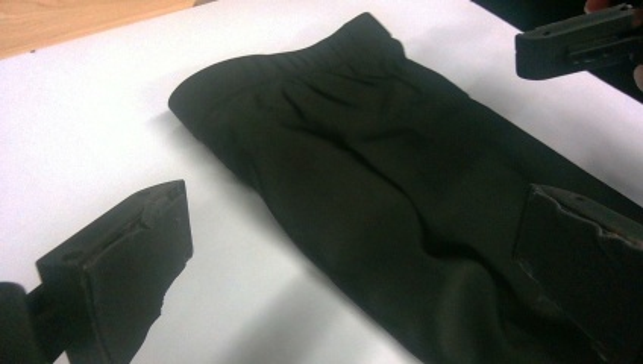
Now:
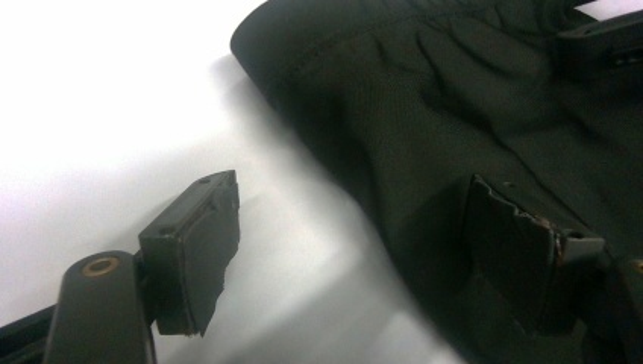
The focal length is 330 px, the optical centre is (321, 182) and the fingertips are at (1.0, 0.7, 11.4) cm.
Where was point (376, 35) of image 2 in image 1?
[255, 91]
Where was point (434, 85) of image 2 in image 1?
[297, 117]
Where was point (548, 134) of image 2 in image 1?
[387, 140]
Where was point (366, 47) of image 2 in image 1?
[248, 99]
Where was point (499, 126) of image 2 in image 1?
[349, 138]
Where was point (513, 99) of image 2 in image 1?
[365, 120]
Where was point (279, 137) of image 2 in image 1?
[205, 158]
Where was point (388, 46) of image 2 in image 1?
[263, 96]
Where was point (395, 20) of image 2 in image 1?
[268, 81]
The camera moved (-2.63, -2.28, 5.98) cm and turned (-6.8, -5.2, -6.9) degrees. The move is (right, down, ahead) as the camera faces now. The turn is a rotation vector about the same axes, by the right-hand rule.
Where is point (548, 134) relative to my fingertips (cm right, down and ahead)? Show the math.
Same point in image 1: (387, 140)
Lens distortion: small
With the camera's turn undone = (387, 140) rotated by (6.8, 5.2, 6.9) degrees = (428, 109)
Disparity in x = 428 - 548 = -120 px
Pixels from centre = 428 - 321 = 107 px
Depth = (focal length × move right - pixels from centre × move ahead) / disparity = (330 × (-2.63) - 107 × 5.98) / (-120) = (-867.9 - 639.86) / (-120) = -1507.76 / (-120) = 12.6 cm
Right of the camera = (x - centre x) × depth / focal length = (548 - 321) × 12.6 / 330 = 8.7 cm
Down from the camera = (y - centre y) × depth / focal length = (134 - 182) × 12.6 / 330 = -1.8 cm
From the fingertips = (right, down, depth) - fingertips = (8.7, -1.8, 12.6) - (1.0, 0.7, 11.4) = (7.7, -2.5, 1.2) cm
Is that point where the fingertips would close? no
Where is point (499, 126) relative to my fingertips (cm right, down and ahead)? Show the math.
Same point in image 1: (349, 138)
Lens distortion: small
With the camera's turn undone = (349, 138) rotated by (6.8, 5.2, 6.9) degrees = (388, 102)
Disparity in x = 388 - 499 = -111 px
Pixels from centre = 388 - 321 = 67 px
Depth = (focal length × move right - pixels from centre × move ahead) / disparity = (330 × (-2.63) - 67 × 5.98) / (-111) = (-867.9 - 400.66) / (-111) = -1268.56 / (-111) = 11.4 cm
Right of the camera = (x - centre x) × depth / focal length = (499 - 321) × 11.4 / 330 = 6.1 cm
Down from the camera = (y - centre y) × depth / focal length = (126 - 182) × 11.4 / 330 = -1.9 cm
From the fingertips = (right, down, depth) - fingertips = (6.1, -1.9, 11.4) - (1.0, 0.7, 11.4) = (5.1, -2.6, 0.0) cm
Is that point where the fingertips would close? no
